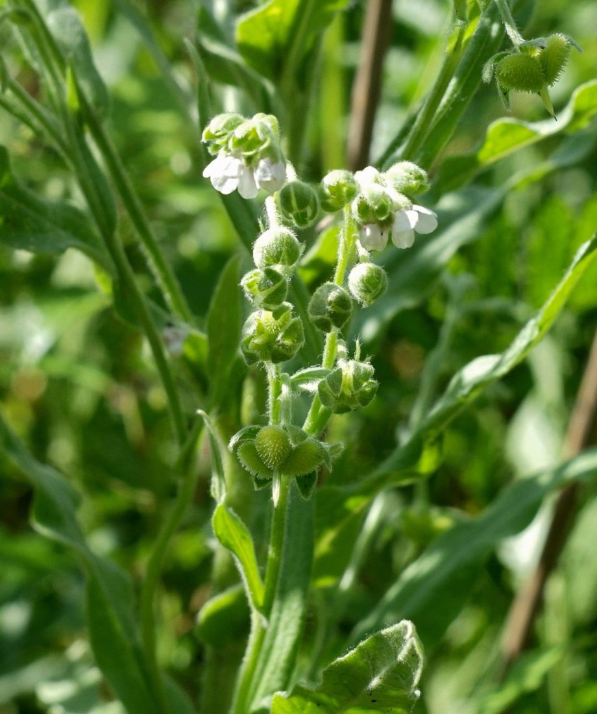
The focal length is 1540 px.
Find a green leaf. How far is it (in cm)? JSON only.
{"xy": [287, 602], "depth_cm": 19.1}
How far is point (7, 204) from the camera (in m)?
0.203
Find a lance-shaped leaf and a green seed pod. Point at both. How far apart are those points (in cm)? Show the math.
Lance-shaped leaf: at (240, 550), depth ≈ 17.8 cm
Green seed pod: at (271, 335), depth ≈ 16.5 cm
Difference in the image plane ≈ 2.5 cm
Depth difference = 17.8 - 16.5 = 1.3 cm
Distance = sqrt(difference in the image plane^2 + depth difference^2) = sqrt(2.5^2 + 1.3^2) = 2.8 cm
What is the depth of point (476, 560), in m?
0.223
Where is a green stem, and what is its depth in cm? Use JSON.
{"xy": [137, 217], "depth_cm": 20.7}
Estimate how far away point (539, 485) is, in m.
0.228
